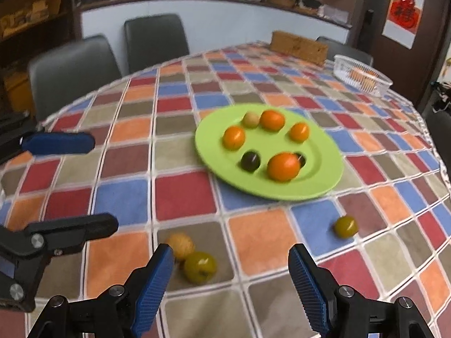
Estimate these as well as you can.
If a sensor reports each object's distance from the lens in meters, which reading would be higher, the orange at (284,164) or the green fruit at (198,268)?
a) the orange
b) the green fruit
a
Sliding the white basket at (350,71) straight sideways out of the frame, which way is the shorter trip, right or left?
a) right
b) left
a
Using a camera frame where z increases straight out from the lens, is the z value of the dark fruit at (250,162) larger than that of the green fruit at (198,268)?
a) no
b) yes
b
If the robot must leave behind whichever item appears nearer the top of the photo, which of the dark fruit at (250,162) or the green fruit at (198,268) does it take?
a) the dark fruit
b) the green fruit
b
